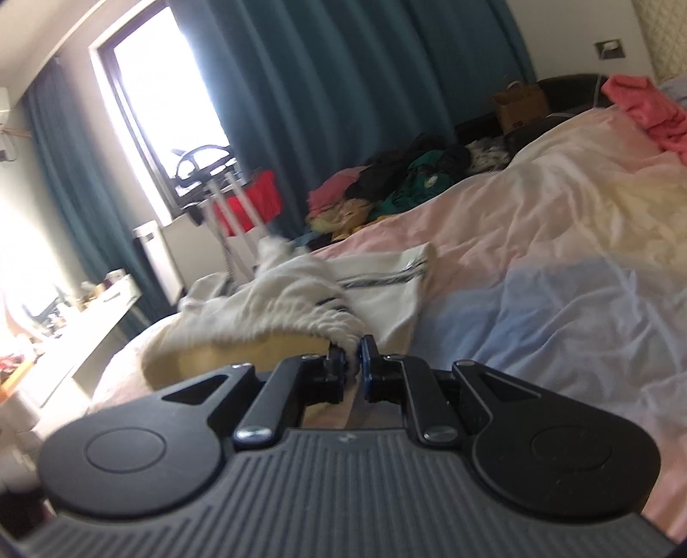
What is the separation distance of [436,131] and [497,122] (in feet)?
1.178

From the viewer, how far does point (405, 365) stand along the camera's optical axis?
93mm

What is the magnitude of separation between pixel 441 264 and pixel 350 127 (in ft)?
4.253

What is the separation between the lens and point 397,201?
122.2 cm

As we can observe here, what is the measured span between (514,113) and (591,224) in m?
1.156

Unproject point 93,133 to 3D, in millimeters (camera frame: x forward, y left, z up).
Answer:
(1446, 1678, 883)

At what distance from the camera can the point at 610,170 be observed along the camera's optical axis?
0.439 m

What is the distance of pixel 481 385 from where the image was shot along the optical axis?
7.4 cm

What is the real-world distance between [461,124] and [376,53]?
59.5 cm

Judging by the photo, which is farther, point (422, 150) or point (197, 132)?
point (197, 132)

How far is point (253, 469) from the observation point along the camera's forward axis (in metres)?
0.046

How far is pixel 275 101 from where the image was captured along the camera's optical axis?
145.6cm

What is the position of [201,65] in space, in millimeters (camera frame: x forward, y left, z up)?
(1309, 786, 1073)

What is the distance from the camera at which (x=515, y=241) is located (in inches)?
17.80

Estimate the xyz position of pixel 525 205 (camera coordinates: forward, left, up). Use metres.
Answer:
(0.496, -0.310, 0.110)

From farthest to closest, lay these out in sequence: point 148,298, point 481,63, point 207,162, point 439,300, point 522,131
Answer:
point 148,298
point 481,63
point 207,162
point 522,131
point 439,300

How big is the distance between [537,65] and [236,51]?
1704 mm

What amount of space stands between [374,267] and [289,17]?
59.54 inches

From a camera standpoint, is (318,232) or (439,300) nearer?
(439,300)

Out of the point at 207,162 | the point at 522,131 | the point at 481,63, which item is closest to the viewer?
the point at 522,131

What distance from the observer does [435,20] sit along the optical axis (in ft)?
4.263

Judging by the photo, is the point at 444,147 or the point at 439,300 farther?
the point at 444,147

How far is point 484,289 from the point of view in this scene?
15.95 inches
